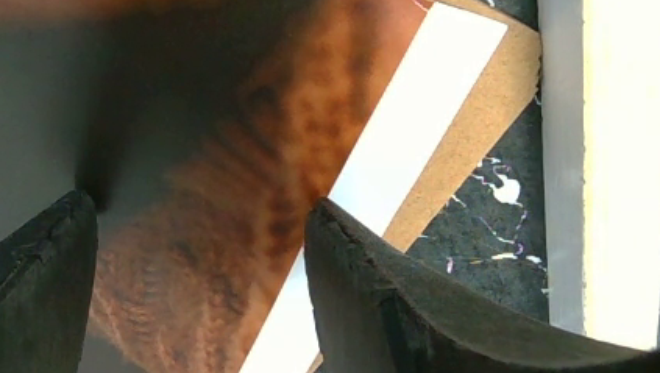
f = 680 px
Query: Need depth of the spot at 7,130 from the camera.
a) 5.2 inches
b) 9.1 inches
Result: a) 5.2 inches
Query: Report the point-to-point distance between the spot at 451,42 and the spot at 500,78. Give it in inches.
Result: 0.5 inches
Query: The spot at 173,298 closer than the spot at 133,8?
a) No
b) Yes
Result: a) No
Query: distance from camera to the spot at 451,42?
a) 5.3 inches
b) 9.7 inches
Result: a) 5.3 inches
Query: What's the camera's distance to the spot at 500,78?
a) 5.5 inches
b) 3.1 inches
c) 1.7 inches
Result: a) 5.5 inches
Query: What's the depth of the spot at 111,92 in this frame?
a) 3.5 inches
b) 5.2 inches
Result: b) 5.2 inches
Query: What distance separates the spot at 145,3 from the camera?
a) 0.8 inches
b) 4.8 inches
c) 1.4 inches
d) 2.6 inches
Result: b) 4.8 inches
